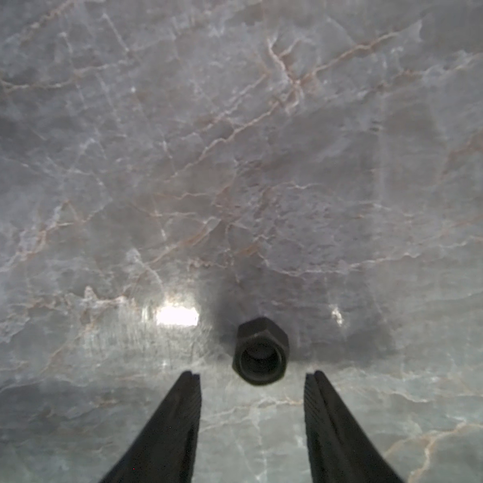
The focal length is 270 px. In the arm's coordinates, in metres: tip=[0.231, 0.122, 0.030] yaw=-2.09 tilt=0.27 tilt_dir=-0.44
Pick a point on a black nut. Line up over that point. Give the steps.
Black nut: at (262, 353)
Spot straight below the gripper: (250, 375)
Gap right in the picture ~ 0.004 m
Gap up in the picture ~ 0.007 m
Picture right, in the arm's axes = (cos(yaw), sin(yaw)) = (cos(-2.09), sin(-2.09)) = (-0.496, -0.868)
Picture up, in the arm's axes = (-sin(yaw), cos(yaw)) = (0.868, -0.496)
Move = gap right * picture right + gap up * picture up = 0.004 * (-0.496, -0.868) + 0.007 * (0.868, -0.496) = (0.004, -0.007) m
Goal = tip + move = (0.231, 0.122) + (0.004, -0.007) = (0.235, 0.115) m
Length of the move = sqrt(0.004**2 + (-0.007)**2) = 0.008 m
Already lined up (within 0.02 m)? 0.008 < 0.02, so yes
